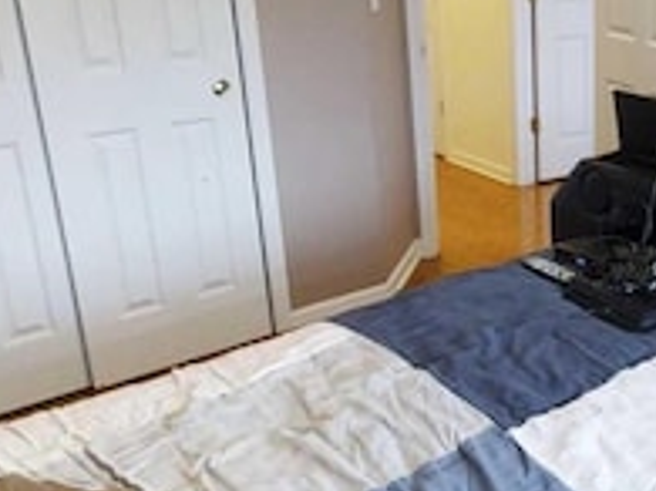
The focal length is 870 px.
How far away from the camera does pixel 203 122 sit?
9.77ft

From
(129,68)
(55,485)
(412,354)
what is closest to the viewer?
(55,485)

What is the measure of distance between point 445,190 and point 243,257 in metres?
1.87

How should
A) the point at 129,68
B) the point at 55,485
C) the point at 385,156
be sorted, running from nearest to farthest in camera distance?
the point at 55,485 → the point at 129,68 → the point at 385,156

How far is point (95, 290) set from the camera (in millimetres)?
3004

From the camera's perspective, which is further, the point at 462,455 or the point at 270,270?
the point at 270,270

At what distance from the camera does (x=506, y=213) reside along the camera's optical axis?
14.1ft

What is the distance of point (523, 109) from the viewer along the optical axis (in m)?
4.51

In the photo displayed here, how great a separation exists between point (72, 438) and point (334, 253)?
1846mm

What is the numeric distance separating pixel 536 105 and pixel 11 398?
2.75m

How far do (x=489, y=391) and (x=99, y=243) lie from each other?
69.8 inches

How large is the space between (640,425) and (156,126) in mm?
2014

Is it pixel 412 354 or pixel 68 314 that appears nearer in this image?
pixel 412 354

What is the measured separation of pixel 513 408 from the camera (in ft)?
4.61

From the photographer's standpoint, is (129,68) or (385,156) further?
(385,156)

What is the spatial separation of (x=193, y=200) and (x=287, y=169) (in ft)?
1.03

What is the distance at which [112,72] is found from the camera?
9.33 ft

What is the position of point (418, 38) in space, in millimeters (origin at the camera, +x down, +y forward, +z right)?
(-823, 3466, 374)

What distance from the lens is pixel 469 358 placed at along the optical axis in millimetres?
1579

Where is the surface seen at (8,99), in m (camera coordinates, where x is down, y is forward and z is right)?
(-0.41, 2.75, -0.81)

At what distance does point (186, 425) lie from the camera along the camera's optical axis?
1.51 meters

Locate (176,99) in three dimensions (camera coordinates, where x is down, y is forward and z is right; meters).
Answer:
(-0.46, 2.93, -0.42)

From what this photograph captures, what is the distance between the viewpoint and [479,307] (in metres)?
1.78
